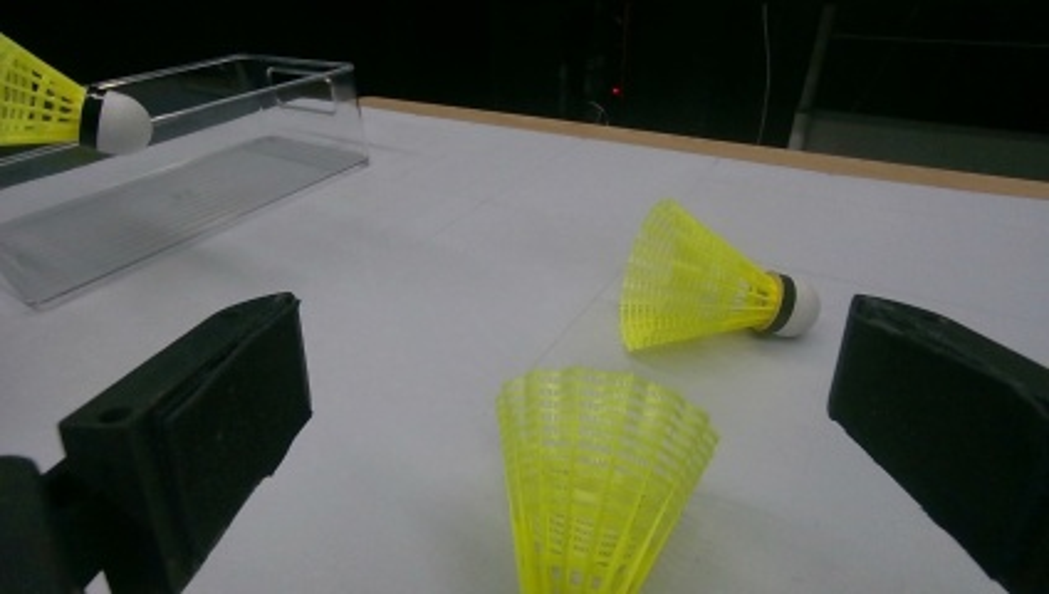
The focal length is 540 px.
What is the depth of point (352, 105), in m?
0.413
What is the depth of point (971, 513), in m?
0.069
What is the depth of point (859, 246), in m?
0.297
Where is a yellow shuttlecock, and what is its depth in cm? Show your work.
Position in the image: (609, 441)
Opposite edges: (505, 480), (696, 480)
Span in the image = 696 − 505 = 191 px
True span ≈ 4.9 cm
Depth = focal length × true span / span in the image = 540 × 4.9 / 191 = 13.9 cm
